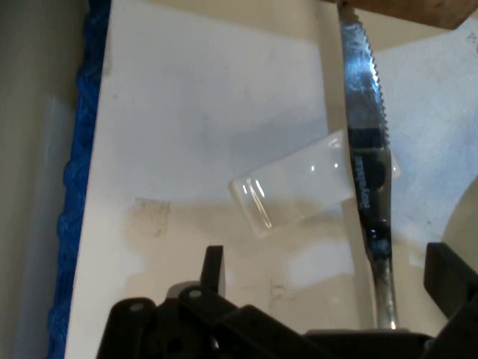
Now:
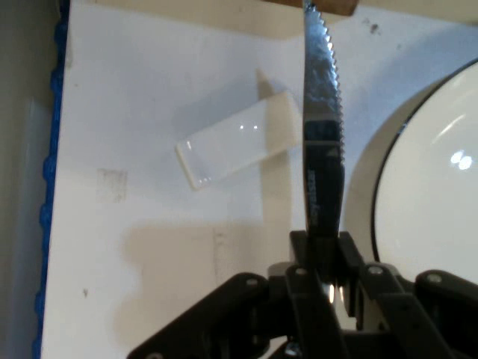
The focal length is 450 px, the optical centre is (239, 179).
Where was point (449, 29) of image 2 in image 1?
out of view
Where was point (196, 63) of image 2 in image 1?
[258, 78]
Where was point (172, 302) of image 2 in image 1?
out of view
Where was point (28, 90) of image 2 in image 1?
[51, 86]
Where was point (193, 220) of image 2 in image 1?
[247, 265]
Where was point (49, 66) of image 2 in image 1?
[75, 61]
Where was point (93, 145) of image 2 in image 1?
[131, 169]
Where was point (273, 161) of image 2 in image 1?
[348, 202]
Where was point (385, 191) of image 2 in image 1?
out of view
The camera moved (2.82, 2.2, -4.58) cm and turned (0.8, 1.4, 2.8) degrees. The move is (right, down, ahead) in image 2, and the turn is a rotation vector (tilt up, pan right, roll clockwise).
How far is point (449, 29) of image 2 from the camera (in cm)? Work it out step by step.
Match in image 1: out of view, so can't triangulate
Depth ≈ 25.7 cm
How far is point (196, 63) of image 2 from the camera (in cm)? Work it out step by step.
Match in image 1: (258, 78)
Lens distortion: small
With the camera's turn undone = (258, 78) rotated by (-0.8, -1.4, -2.8) degrees = (242, 84)
Parallax in x = 242 − 196 = 46 px
Pixels from centre = 242 − 239 = 3 px
Depth = (focal length × move right − pixels from centre × move ahead) / parallax = (450 × 2.82 − 3 × (-4.58)) / 46 = (1269 − (-13.74)) / 46 = 1282.74 / 46 = 27.9 cm
